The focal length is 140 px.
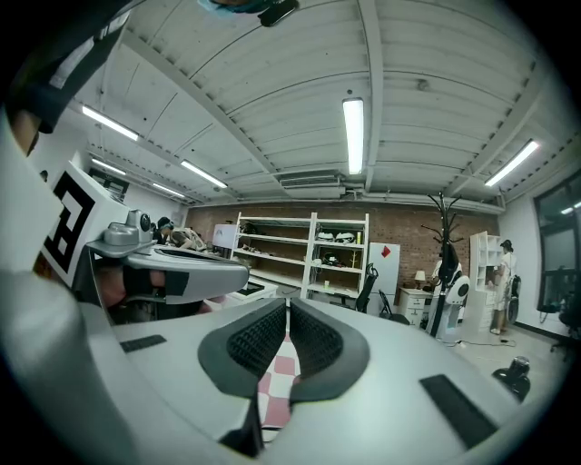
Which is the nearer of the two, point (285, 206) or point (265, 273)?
point (265, 273)

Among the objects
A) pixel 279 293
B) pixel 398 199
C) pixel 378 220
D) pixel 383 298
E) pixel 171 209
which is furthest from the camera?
pixel 171 209

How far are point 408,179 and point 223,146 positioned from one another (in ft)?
12.244

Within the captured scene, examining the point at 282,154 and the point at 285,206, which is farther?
the point at 285,206

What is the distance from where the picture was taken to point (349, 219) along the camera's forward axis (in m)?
2.982

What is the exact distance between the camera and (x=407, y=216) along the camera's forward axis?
246.1 centimetres

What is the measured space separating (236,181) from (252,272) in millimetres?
2369

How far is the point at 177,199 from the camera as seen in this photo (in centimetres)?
495.9

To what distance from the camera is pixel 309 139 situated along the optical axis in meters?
1.915

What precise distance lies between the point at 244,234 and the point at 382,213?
3.267 metres

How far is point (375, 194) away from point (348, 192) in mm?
596

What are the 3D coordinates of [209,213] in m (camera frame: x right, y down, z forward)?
(-3.282, -0.710, 5.121)

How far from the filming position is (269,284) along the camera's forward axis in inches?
59.41

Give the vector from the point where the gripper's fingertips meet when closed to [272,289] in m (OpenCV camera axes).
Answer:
(-0.174, 0.577, 1.307)

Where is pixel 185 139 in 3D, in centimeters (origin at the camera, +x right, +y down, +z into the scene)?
(-204.3, -180.9, 200.9)

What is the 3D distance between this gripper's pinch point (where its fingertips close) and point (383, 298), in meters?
2.214

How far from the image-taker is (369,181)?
2.381 metres

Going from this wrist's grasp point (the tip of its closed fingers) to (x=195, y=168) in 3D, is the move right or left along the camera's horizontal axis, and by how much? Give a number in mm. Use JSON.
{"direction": "left", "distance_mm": 1957}

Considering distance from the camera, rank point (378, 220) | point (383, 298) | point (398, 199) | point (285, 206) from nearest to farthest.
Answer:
point (383, 298) < point (398, 199) < point (378, 220) < point (285, 206)

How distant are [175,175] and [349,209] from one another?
525.5cm

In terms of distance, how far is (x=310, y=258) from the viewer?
2.523m

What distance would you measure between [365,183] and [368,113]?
1.502 m

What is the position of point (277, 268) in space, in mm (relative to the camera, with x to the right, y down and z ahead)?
(-310, 949, 3414)

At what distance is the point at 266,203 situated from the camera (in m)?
4.018

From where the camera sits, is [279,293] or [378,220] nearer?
[378,220]

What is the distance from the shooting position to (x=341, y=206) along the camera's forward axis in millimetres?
3124

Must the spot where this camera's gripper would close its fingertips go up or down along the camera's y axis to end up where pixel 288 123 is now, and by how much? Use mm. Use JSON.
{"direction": "up", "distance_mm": 1595}
